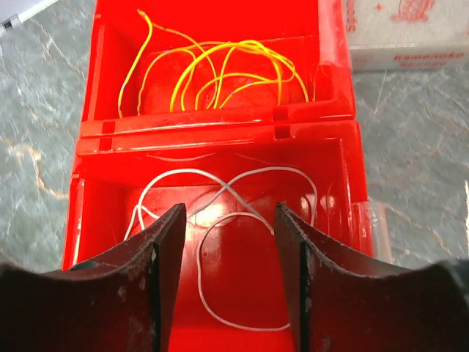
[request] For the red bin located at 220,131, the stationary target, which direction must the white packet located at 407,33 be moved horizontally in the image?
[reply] left
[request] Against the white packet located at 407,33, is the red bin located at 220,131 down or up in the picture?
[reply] down
